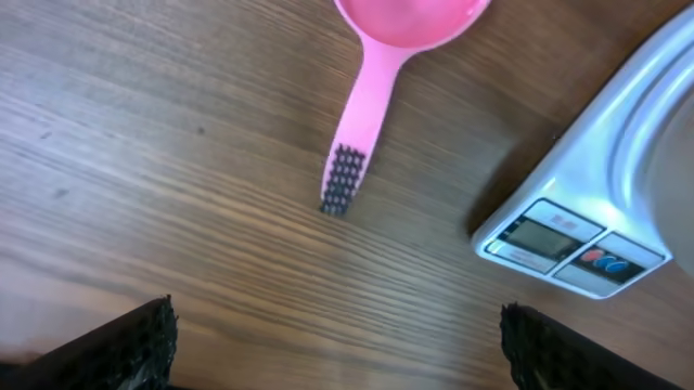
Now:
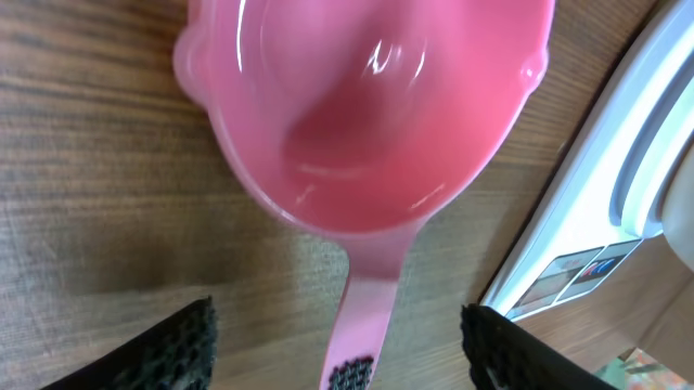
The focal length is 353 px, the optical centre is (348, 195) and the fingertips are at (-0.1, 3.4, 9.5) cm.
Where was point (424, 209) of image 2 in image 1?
[419, 40]
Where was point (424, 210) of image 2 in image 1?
[418, 42]
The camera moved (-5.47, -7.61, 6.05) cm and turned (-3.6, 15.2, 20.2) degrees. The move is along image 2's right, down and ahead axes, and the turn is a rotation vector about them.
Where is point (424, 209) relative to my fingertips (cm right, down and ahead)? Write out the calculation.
Match in image 1: (419, 40)
Lens distortion: small
With the camera's turn undone = (419, 40) rotated by (3.6, -15.2, -20.2) degrees = (263, 14)
Parallax in y = 14 - 209 = -195 px
Pixels from centre = 14 - 195 = -181 px
Depth = (focal length · move down - pixels from centre · move ahead) / parallax = (353 · (-7.61) - (-181) · 6.05) / (-195) = (-2686.33 - (-1095.05)) / (-195) = -1591.28 / (-195) = 8.2 cm
Right of the camera = (x - centre x) · depth / focal length = (424 - 348) · 8.2 / 353 = 1.8 cm
Down from the camera = (y - centre y) · depth / focal length = (209 - 195) · 8.2 / 353 = 0.3 cm
Offset = (right, down, depth) - fingertips = (1.8, 0.3, 8.2) - (-0.1, 3.4, 9.5) = (1.9, -3.1, -1.3) cm
Would the fingertips close on that exact spot? no
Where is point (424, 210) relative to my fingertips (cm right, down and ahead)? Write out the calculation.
Match in image 1: (418, 42)
Lens distortion: small
With the camera's turn undone = (418, 42) rotated by (3.6, -15.2, -20.2) degrees = (263, 16)
Parallax in y = 16 - 210 = -194 px
Pixels from centre = 16 - 195 = -179 px
Depth = (focal length · move down - pixels from centre · move ahead) / parallax = (353 · (-7.61) - (-179) · 6.05) / (-194) = (-2686.33 - (-1082.95)) / (-194) = -1603.38 / (-194) = 8.3 cm
Right of the camera = (x - centre x) · depth / focal length = (424 - 348) · 8.3 / 353 = 1.8 cm
Down from the camera = (y - centre y) · depth / focal length = (210 - 195) · 8.3 / 353 = 0.4 cm
Offset = (right, down, depth) - fingertips = (1.8, 0.4, 8.3) - (-0.1, 3.4, 9.5) = (1.9, -3.0, -1.2) cm
Would the fingertips close on that exact spot? no
